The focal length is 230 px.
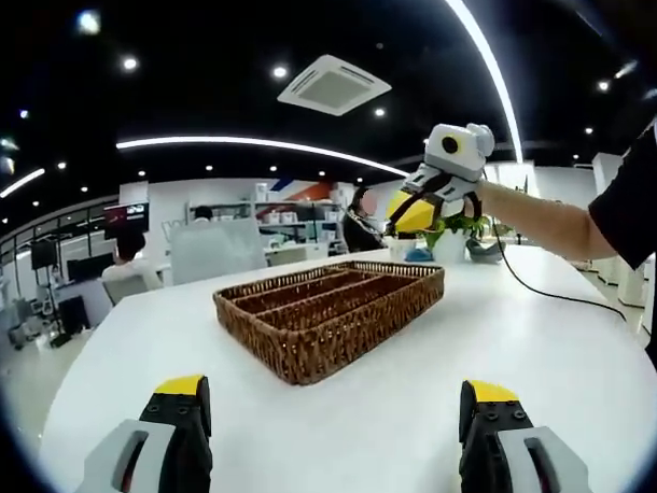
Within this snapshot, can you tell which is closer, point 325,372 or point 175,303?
point 325,372

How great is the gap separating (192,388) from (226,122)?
11.341 ft

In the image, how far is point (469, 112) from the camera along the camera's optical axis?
2.411 metres

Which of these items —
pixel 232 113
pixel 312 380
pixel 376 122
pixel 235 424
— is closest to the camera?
pixel 235 424

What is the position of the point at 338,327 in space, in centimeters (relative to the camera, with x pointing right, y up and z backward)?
(0.9, -7.3, -19.5)

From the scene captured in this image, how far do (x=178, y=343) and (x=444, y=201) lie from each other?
39.6 centimetres

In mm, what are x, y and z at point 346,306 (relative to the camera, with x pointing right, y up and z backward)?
(26, -87, -323)

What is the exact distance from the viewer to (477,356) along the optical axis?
17.3cm

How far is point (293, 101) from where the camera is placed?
2203mm

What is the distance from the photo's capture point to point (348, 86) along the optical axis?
6.451 ft

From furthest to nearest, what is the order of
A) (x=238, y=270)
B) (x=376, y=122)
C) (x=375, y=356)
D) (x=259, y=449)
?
(x=376, y=122)
(x=238, y=270)
(x=375, y=356)
(x=259, y=449)

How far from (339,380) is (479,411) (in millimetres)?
142

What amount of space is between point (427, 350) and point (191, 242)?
101.9cm

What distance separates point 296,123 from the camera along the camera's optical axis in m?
3.009

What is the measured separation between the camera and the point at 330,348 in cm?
18.7

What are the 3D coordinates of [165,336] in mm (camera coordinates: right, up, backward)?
(-265, -134, -274)

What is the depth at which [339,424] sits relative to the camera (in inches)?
4.71

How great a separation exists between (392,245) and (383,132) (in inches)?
125.01

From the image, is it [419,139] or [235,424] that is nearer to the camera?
[235,424]

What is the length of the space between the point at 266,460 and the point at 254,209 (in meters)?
4.461

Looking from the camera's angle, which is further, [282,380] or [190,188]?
[190,188]

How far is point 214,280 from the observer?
808 mm

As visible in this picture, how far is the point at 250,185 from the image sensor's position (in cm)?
457.5
